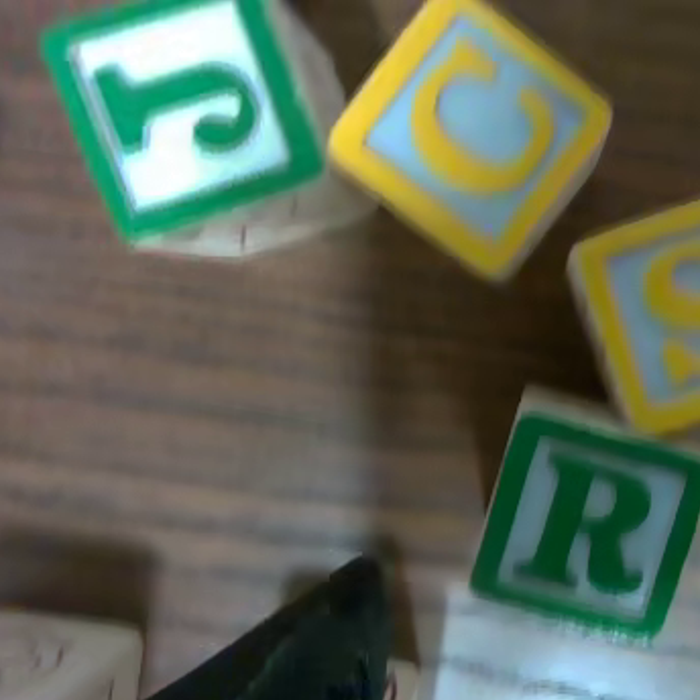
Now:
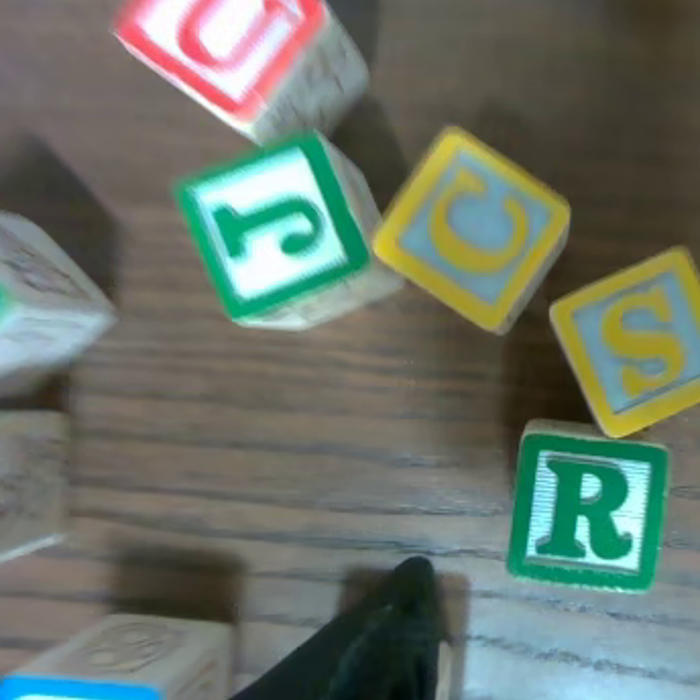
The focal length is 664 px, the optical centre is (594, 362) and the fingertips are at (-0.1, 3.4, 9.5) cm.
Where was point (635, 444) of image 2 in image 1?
[670, 445]
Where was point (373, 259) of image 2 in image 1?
[329, 164]
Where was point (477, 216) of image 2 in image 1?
[480, 112]
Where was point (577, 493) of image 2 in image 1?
[581, 502]
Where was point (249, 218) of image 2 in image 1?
[148, 91]
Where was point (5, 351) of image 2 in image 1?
out of view
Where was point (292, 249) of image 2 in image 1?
[212, 142]
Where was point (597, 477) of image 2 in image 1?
[611, 483]
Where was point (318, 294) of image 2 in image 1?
[251, 209]
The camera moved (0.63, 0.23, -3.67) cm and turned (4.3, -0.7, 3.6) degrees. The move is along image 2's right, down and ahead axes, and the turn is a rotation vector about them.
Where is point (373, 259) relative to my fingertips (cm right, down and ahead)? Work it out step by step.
Match in image 1: (329, 164)
Lens distortion: small
With the camera's turn undone = (329, 164) rotated by (-4.3, 0.7, -3.6) degrees = (333, 234)
Shift in x = 333 - 373 = -40 px
Pixels from centre = 333 - 594 = -261 px
Depth = (focal length · move right - pixels from centre · move ahead) / shift = (664 · 0.63 - (-261) · (-3.67)) / (-40) = (418.32 - 957.87) / (-40) = -539.55 / (-40) = 13.5 cm
Right of the camera = (x - centre x) · depth / focal length = (373 - 594) · 13.5 / 664 = -4.5 cm
Down from the camera = (y - centre y) · depth / focal length = (259 - 362) · 13.5 / 664 = -2.1 cm
From the fingertips = (right, down, depth) - fingertips = (-4.5, -2.1, 13.5) - (-0.1, 3.4, 9.5) = (-4.4, -5.5, 4.0) cm
If I closed now, would that point be between the fingertips? no
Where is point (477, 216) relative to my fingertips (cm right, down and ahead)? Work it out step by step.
Match in image 1: (480, 112)
Lens distortion: small
With the camera's turn undone = (480, 112) rotated by (-4.3, 0.7, -3.6) degrees = (477, 175)
Shift in y = 175 - 216 = -41 px
Pixels from centre = 175 - 362 = -187 px
Depth = (focal length · move down - pixels from centre · move ahead) / shift = (664 · 0.23 - (-187) · (-3.67)) / (-41) = (152.72 - 686.29) / (-41) = -533.57 / (-41) = 13.0 cm
Right of the camera = (x - centre x) · depth / focal length = (477 - 594) · 13.0 / 664 = -2.3 cm
Down from the camera = (y - centre y) · depth / focal length = (216 - 362) · 13.0 / 664 = -2.9 cm
From the fingertips = (right, down, depth) - fingertips = (-2.3, -2.9, 13.0) - (-0.1, 3.4, 9.5) = (-2.2, -6.3, 3.5) cm
If I closed now, would that point be between the fingertips? no
